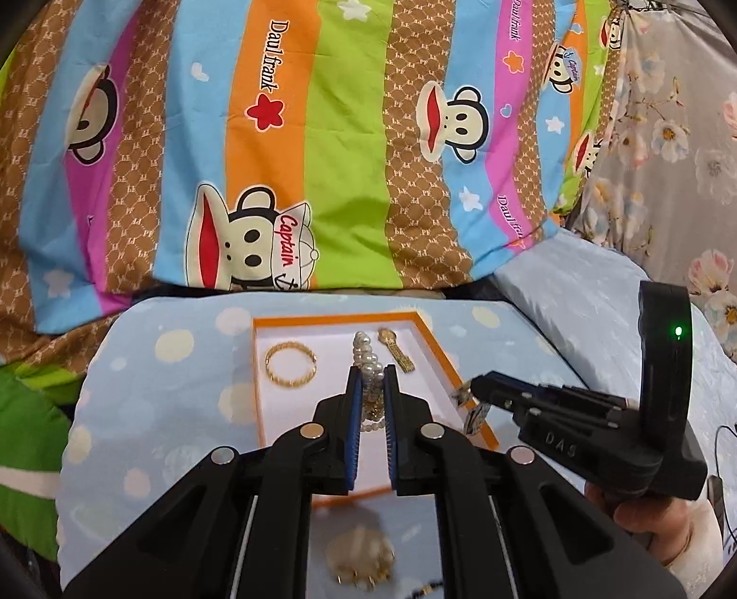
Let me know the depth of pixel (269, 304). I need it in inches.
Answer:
15.0 in
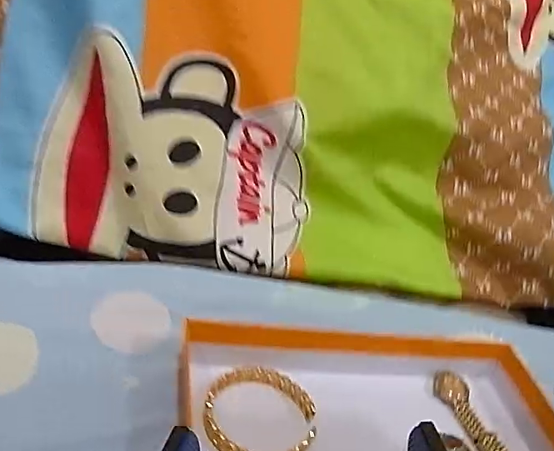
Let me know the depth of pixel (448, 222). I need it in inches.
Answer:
17.6 in
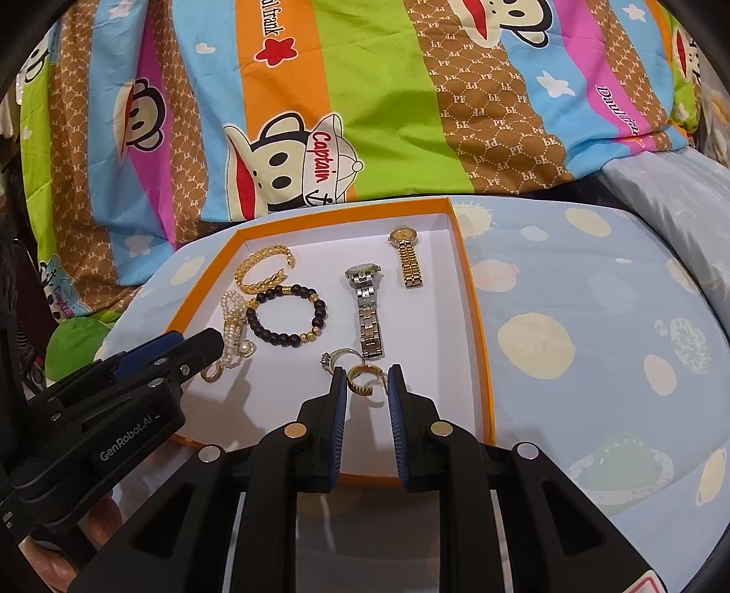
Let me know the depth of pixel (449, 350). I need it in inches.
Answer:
6.0 in
